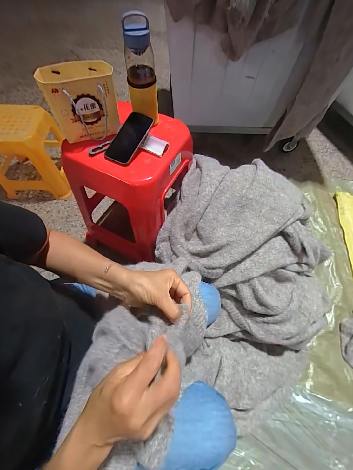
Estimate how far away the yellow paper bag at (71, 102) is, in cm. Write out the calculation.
Edge pixels: (33, 76), (112, 76)
Physical span ~ 20.7 cm
Span in the image = 112 - 33 = 79 px
Focal length ~ 200 px
Depth = focal length * physical span / span in the image = 200 * 20.7 / 79 = 52.4 cm
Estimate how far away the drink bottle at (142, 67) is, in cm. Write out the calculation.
Edge pixels: (140, 11), (154, 125)
Physical span ~ 30.0 cm
Span in the image = sqrt((154 - 140)**2 + (125 - 11)**2) = 115 px
Depth = focal length * physical span / span in the image = 200 * 30.0 / 115 = 52.2 cm
